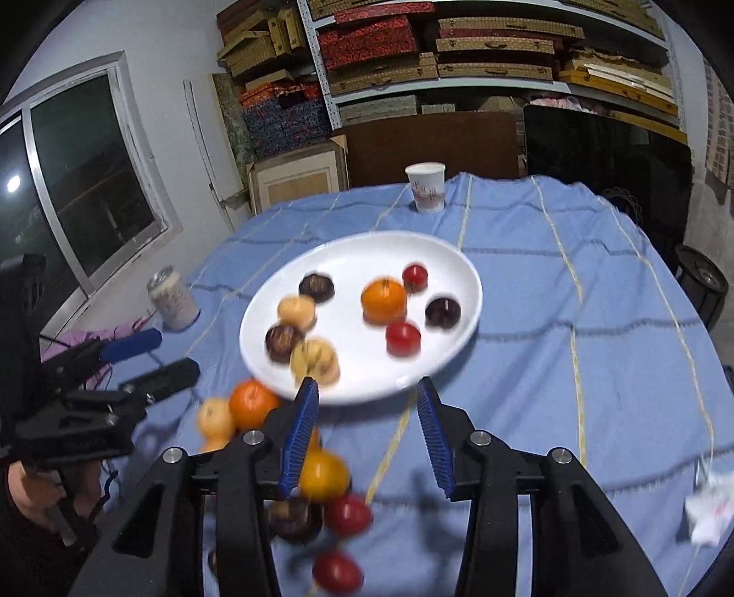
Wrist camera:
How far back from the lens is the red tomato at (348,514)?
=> Approximately 141 mm
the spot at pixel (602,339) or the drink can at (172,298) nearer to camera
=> The spot at pixel (602,339)
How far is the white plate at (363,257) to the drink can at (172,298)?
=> Approximately 289 mm
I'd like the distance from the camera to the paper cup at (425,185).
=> Approximately 454 mm
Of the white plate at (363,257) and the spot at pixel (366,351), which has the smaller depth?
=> The spot at pixel (366,351)
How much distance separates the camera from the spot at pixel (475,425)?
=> Approximately 188 mm
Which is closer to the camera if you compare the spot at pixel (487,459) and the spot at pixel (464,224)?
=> The spot at pixel (487,459)
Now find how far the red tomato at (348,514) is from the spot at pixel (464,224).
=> Approximately 436 mm
